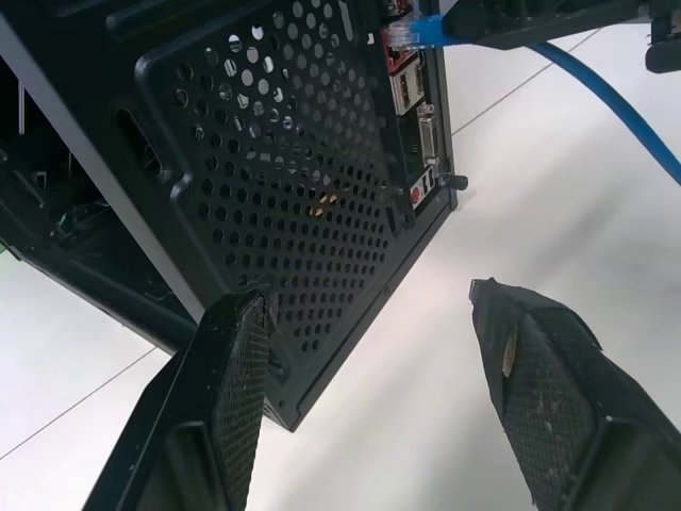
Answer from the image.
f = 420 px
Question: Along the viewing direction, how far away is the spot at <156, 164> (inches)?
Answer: 4.8

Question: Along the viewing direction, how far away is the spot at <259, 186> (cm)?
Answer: 15.3

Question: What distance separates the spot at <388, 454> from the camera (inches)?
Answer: 7.0

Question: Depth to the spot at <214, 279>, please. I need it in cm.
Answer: 14.5

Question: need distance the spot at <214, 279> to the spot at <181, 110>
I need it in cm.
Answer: 5.6

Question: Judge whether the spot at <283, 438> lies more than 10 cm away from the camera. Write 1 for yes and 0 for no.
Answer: 1

